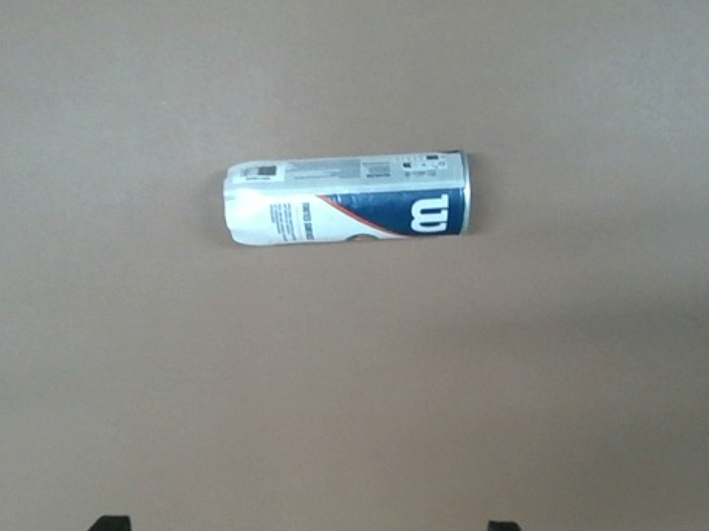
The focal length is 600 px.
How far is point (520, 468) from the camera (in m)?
0.65
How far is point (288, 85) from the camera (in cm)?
55.5
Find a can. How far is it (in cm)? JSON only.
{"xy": [347, 200], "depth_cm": 50.6}
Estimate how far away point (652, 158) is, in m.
0.56
